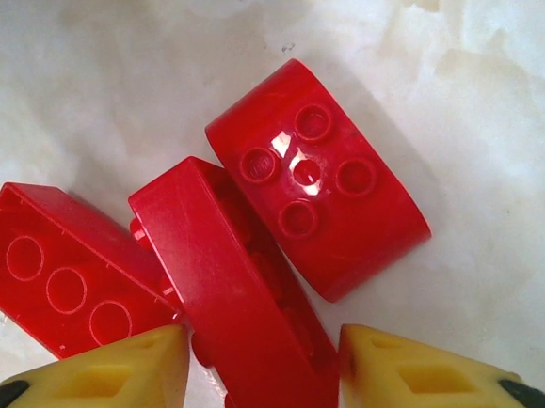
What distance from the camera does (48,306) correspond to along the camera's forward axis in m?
0.099

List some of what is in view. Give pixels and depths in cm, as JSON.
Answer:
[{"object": "slanted red brick", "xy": [55, 274], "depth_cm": 9.8}, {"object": "rounded red brick", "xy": [318, 185], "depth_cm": 8.7}]

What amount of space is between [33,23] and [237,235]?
11.7 centimetres

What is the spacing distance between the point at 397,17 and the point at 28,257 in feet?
0.407

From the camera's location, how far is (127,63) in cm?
12.1

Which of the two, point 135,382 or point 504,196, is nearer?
point 135,382

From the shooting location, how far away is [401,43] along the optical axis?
4.12 inches

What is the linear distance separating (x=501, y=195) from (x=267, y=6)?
0.282 feet

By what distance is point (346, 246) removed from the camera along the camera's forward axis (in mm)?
88

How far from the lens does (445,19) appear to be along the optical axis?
0.337 ft

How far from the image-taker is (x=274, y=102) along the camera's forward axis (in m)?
0.093

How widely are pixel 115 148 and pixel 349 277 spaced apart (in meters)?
0.085

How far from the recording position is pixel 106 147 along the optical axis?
0.398ft

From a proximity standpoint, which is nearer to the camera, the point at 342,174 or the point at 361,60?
the point at 342,174

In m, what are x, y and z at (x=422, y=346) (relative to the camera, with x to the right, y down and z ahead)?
(0.031, 0.030, 0.078)

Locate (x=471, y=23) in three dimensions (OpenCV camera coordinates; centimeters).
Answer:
(5.4, -4.9, 10.1)

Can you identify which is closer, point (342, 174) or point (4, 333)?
point (342, 174)

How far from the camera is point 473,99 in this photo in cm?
10.1
